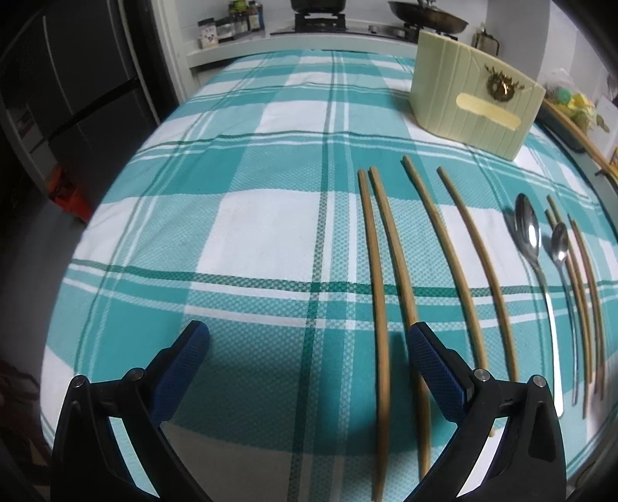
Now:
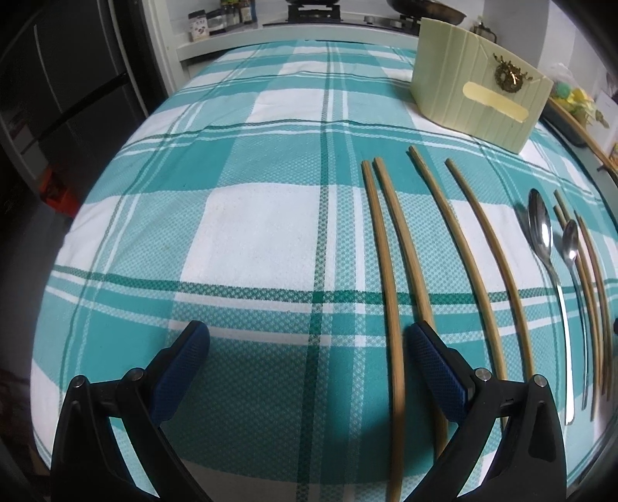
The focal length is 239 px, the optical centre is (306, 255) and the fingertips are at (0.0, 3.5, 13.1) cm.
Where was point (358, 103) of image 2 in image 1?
[358, 115]
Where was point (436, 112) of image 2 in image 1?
[431, 123]
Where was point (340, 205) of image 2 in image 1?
[337, 209]
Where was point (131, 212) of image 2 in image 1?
[149, 212]
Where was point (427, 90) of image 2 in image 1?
[423, 102]
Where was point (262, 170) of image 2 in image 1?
[269, 177]
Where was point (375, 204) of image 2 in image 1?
[368, 209]
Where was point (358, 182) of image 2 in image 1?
[354, 188]
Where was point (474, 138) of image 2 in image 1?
[467, 147]
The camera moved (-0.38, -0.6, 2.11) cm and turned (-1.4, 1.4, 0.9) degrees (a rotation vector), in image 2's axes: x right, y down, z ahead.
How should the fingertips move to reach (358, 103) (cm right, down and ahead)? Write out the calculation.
In image 1: (358, 115)
Lens distortion: too large to triangulate
Estimated depth ≈ 22.6 cm
Right of the camera ≈ 5.8 cm
Down from the camera ≈ -17.2 cm
From the fingertips = (right, down, depth) - fingertips = (5.8, -17.2, 22.6) - (0.0, 3.5, 13.1) = (5.8, -20.7, 9.5) cm
Between the fingers? no
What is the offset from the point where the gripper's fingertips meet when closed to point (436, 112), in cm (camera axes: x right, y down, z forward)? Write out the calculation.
In image 1: (431, 123)
Lens distortion: too large to triangulate
Estimated depth ≈ 20.1 cm
Right of the camera ≈ 14.4 cm
Down from the camera ≈ -15.9 cm
From the fingertips = (right, down, depth) - fingertips = (14.4, -15.9, 20.1) - (0.0, 3.5, 13.1) = (14.4, -19.4, 7.0) cm
Between the fingers? no
